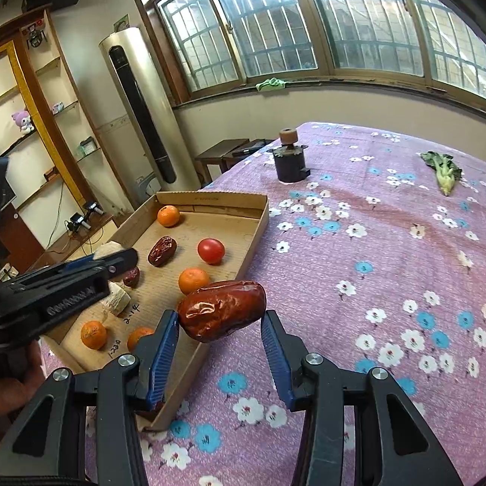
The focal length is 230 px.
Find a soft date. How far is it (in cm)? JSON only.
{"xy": [222, 310], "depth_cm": 11.2}
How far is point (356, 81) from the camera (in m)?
0.791
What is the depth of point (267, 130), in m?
1.421
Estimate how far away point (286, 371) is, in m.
0.073
